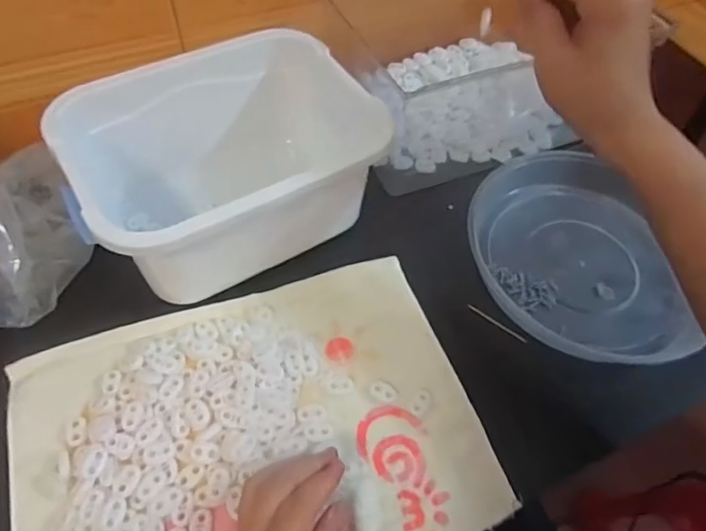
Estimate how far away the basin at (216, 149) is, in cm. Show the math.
Opposite edges: (93, 239), (381, 100)
Actual size ≈ 29.0 cm
Size in pixels = √((381 - 93)² + (239 - 100)²) = 320 px
Focal length ≈ 520 px
Depth = focal length × actual size / size in pixels = 520 × 29.0 / 320 = 47.1 cm
